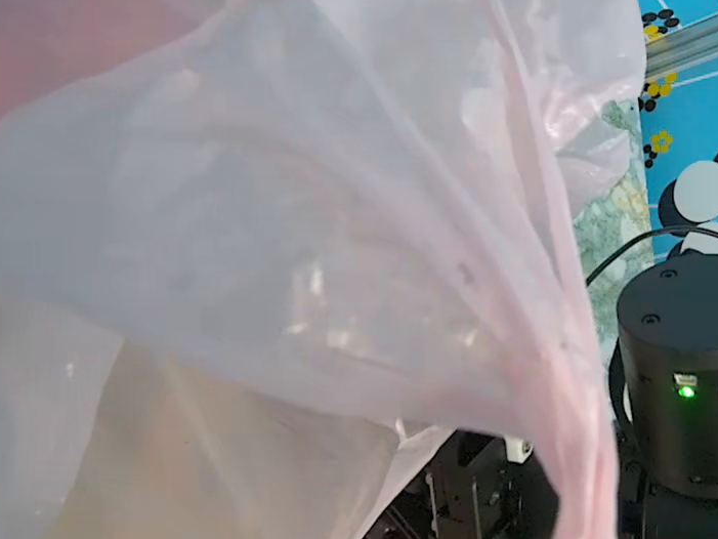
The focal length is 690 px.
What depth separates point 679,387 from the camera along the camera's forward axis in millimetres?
199

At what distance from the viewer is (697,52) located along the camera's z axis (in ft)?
2.678

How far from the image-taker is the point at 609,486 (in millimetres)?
65

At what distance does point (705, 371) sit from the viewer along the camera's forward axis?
0.629 ft

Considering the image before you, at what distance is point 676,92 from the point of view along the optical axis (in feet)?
2.766

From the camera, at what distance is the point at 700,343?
19.2 centimetres

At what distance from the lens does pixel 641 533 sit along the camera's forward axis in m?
0.239

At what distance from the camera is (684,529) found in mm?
227
